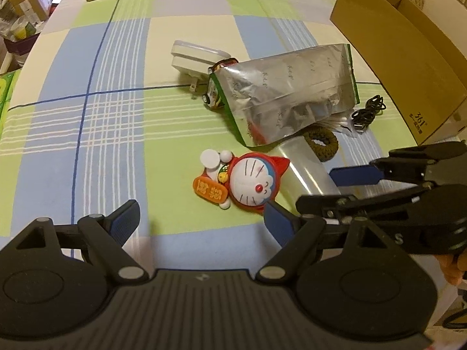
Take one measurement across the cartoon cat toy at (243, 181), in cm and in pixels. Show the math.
Physical size ≈ 6.7 cm
Endpoints: (199, 176), (279, 185)
Size in pixels = sqrt((279 - 199)^2 + (185 - 176)^2) = 81 px
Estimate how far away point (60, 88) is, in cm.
27.3
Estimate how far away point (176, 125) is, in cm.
25.5
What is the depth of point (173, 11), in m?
0.381
